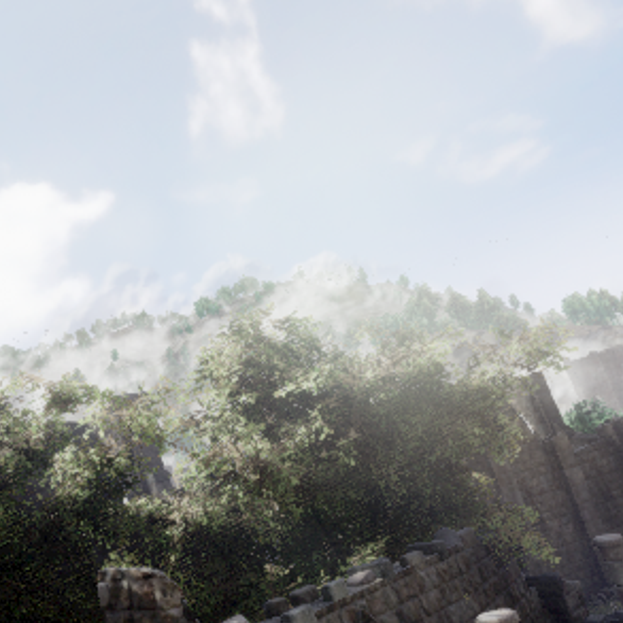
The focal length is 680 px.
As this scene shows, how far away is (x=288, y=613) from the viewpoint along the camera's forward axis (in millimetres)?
11881

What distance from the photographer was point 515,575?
19.3m

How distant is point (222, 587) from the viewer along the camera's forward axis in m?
16.6

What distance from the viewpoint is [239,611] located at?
15824 millimetres

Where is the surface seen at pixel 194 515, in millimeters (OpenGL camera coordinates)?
(-3228, -5220, -18107)

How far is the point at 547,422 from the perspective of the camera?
53.4 m

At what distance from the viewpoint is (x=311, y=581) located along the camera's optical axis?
1848 cm

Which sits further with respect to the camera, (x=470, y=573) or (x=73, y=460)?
(x=470, y=573)

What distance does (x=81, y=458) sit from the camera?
12.8 meters

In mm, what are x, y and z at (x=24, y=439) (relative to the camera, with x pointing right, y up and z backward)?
(-6438, -2849, -14542)

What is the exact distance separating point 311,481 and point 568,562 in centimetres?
3144

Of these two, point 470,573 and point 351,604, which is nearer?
point 351,604

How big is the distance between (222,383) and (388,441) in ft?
14.5

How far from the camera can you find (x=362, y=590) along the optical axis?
1376 centimetres

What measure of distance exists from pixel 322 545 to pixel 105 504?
7289mm

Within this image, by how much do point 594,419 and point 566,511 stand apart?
17.7m

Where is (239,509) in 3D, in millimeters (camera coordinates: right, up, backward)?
(-2202, -5292, -19241)

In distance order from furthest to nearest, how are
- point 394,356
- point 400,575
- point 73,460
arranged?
point 394,356
point 400,575
point 73,460

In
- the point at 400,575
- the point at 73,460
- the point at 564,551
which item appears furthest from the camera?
the point at 564,551

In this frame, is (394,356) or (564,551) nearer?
(394,356)

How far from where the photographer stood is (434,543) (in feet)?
55.0

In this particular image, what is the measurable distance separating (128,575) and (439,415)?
10.3 m

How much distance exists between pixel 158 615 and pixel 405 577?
23.3 feet
